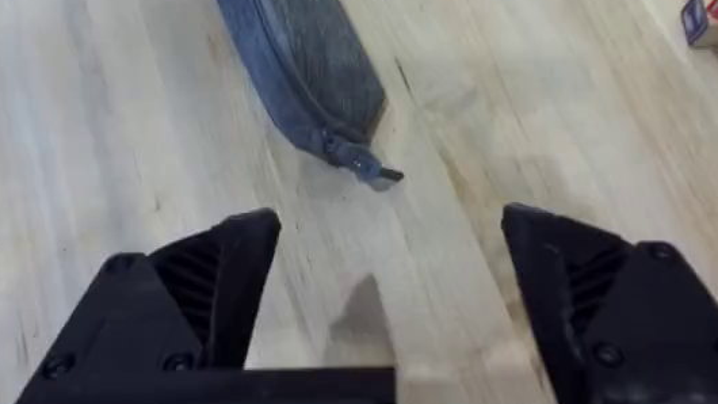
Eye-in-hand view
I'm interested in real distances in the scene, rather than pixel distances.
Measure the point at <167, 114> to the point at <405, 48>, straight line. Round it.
Approx. 0.20 meters

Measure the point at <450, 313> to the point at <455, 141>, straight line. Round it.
Approx. 0.12 meters

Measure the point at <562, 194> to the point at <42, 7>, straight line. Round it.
Approx. 0.46 meters

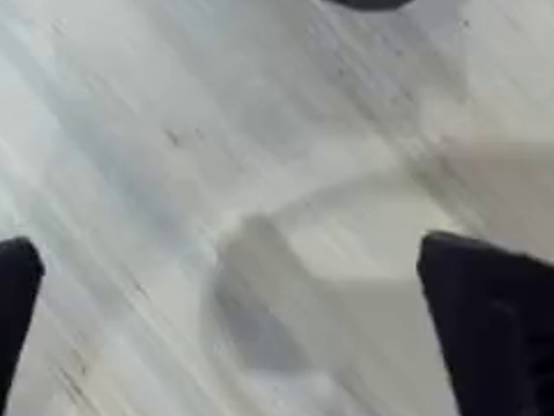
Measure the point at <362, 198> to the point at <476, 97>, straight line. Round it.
Approx. 0.07 meters

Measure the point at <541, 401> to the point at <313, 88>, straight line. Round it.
Approx. 0.28 meters

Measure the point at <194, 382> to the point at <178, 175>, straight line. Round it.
Approx. 0.10 meters

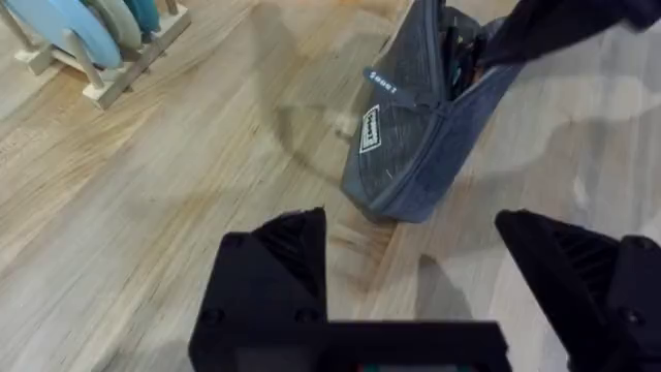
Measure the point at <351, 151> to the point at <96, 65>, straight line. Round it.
Approx. 0.22 meters

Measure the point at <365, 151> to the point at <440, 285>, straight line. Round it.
Approx. 0.12 meters

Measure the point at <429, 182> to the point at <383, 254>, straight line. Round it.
Approx. 0.07 meters

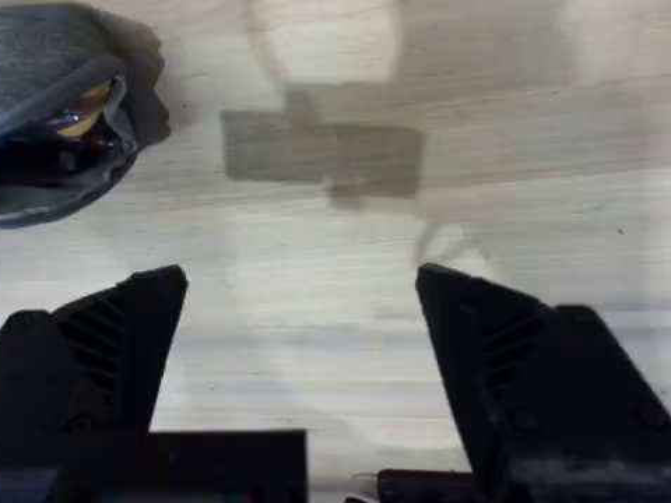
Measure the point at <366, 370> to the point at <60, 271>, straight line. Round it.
Approx. 0.22 meters

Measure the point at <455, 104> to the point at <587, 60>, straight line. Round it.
Approx. 0.06 meters

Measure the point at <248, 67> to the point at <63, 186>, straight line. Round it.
Approx. 0.10 meters

